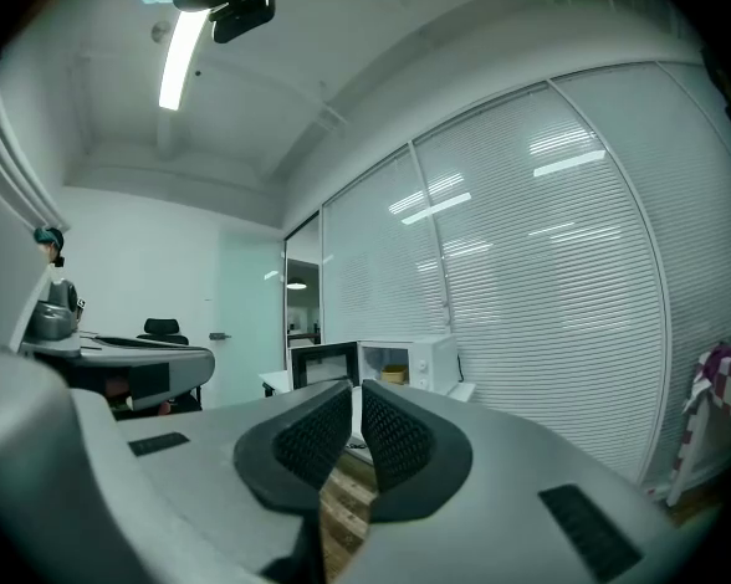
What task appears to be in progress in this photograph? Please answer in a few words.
Using a microwave oven
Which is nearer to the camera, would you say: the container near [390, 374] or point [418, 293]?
container near [390, 374]
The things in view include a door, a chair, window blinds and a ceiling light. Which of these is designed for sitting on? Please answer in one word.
Chair
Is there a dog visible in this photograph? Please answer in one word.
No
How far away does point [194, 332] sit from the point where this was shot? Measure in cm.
161
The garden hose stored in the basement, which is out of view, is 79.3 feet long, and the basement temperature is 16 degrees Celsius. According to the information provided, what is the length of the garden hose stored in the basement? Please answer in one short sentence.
The garden hose is 79.3 feet long.
